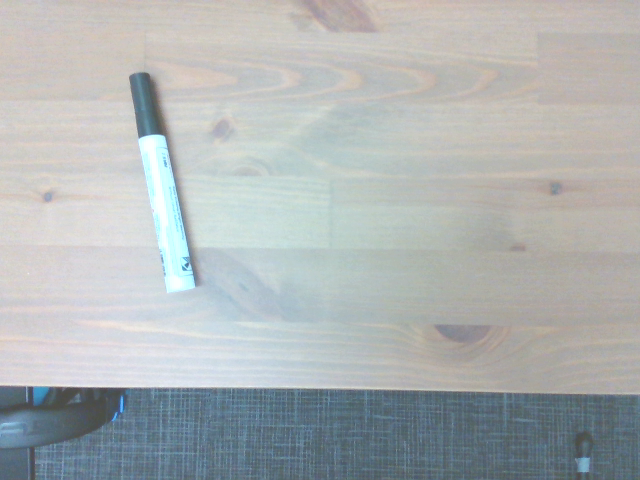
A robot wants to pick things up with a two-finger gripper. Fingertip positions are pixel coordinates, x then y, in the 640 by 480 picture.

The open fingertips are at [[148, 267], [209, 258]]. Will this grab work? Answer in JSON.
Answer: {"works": false, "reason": "off_balance"}

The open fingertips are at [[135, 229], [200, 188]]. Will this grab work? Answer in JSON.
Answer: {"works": true}

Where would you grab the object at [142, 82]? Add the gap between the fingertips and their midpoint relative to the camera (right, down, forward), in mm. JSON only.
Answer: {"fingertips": [[132, 188], [192, 176]], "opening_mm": 38, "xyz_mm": [-99, -33, 380]}

